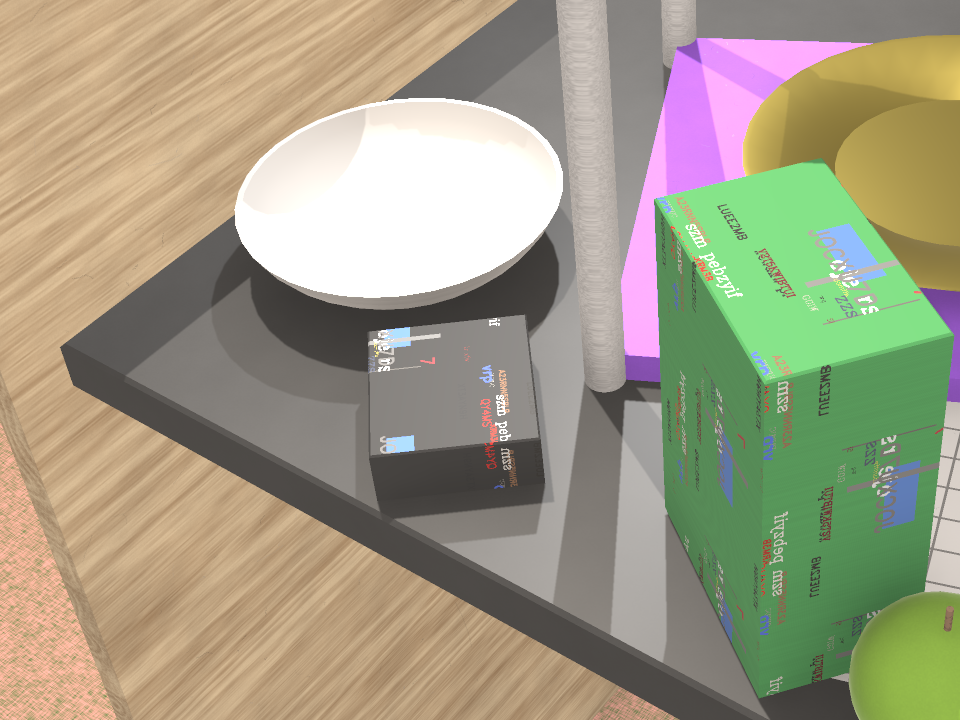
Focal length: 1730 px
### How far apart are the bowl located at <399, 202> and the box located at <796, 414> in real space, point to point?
roughly 0.372 meters

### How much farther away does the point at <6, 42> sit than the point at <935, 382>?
roughly 0.242 meters

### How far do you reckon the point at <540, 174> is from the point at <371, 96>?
roughly 0.205 meters

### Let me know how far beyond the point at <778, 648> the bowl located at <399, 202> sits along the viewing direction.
roughly 0.257 meters

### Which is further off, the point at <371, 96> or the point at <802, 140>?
the point at <371, 96>

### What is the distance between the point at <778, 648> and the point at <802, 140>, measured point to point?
roughly 0.313 meters

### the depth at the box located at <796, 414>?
roughly 0.534 meters

